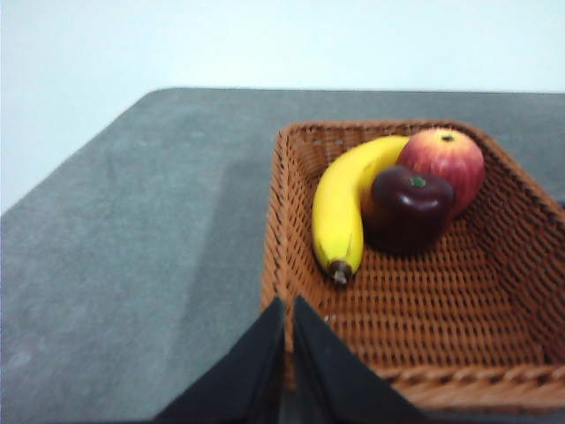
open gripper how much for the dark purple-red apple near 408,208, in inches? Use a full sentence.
The breadth of the dark purple-red apple near 408,208 is about 2.1in.

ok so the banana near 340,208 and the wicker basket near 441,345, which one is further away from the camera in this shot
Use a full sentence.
Between the banana near 340,208 and the wicker basket near 441,345, the greater distance from the camera belongs to the banana.

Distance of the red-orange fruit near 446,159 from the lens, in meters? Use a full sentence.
From where the picture was taken, the red-orange fruit near 446,159 is about 0.303m away.

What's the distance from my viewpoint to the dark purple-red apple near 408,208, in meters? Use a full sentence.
From the lens, the dark purple-red apple near 408,208 is about 0.266m away.

